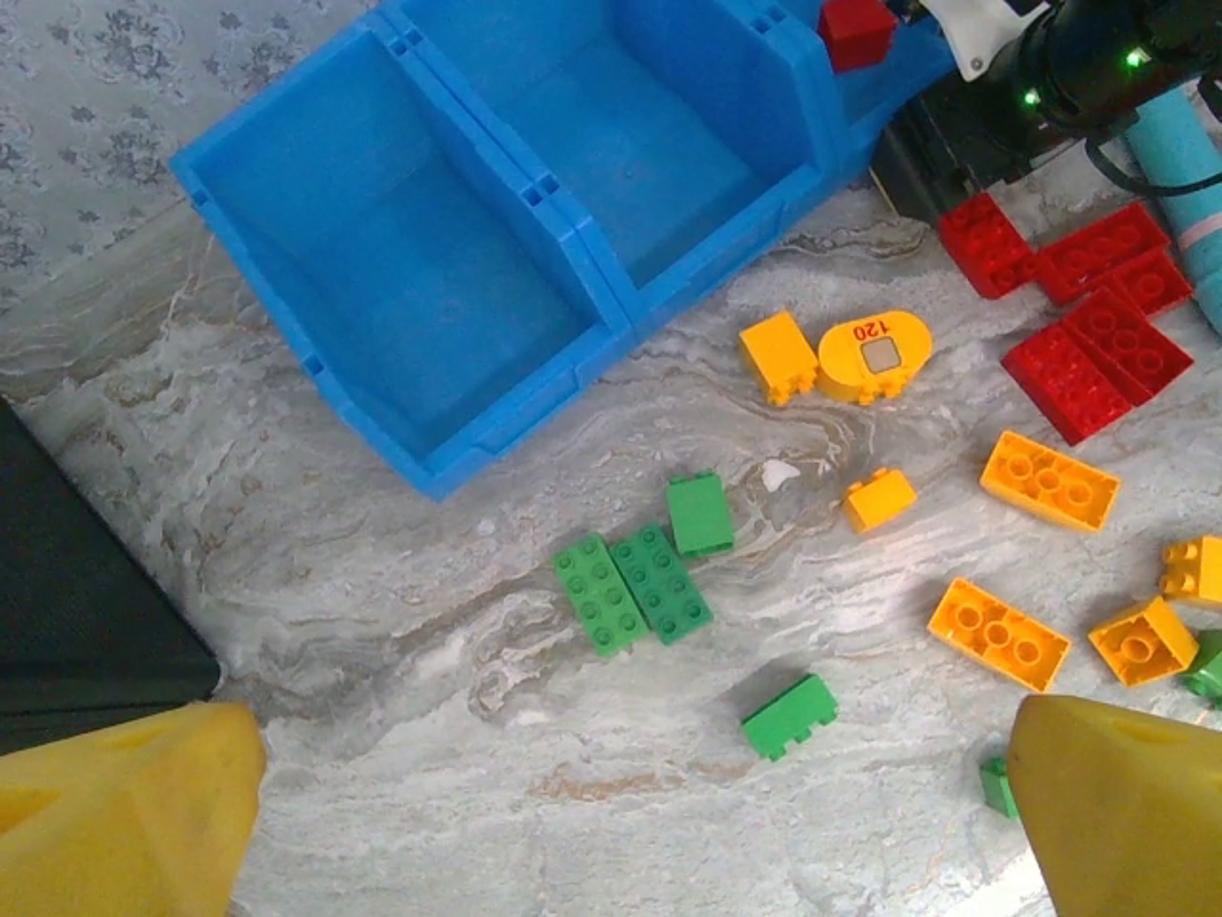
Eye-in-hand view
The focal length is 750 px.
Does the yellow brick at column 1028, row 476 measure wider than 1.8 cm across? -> Yes.
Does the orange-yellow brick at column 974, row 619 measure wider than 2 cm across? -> Yes.
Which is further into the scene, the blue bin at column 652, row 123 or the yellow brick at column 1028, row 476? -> The blue bin.
